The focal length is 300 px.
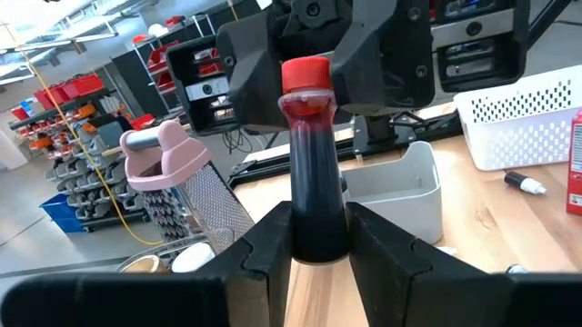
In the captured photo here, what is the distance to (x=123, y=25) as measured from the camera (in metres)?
4.481

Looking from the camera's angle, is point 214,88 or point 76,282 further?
point 214,88

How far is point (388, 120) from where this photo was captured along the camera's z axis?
59.5 cm

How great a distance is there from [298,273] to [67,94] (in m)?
2.840

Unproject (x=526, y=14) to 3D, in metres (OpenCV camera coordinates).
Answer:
(0.100, -0.065, 0.125)

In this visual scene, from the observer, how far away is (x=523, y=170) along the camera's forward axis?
41.3 cm

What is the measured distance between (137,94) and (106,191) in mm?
2594

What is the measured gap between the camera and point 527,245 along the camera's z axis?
312mm

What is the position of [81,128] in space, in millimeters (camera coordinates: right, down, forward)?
(-1776, -314, 2442)

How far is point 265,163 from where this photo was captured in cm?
74.7

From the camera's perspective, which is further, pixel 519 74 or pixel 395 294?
pixel 519 74

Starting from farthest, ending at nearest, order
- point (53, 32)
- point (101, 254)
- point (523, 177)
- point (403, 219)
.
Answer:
point (53, 32) > point (101, 254) > point (523, 177) > point (403, 219)

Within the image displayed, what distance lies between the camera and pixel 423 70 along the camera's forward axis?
0.132 metres

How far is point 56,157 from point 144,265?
327.4 cm

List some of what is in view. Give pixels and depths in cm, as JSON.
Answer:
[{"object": "red cap", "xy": [306, 74], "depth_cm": 9.8}, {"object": "small dark bottle", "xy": [316, 182], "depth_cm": 9.7}]

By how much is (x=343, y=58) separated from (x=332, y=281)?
1.069 ft

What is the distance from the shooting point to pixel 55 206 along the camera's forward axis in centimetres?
309.9

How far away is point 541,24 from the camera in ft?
1.517
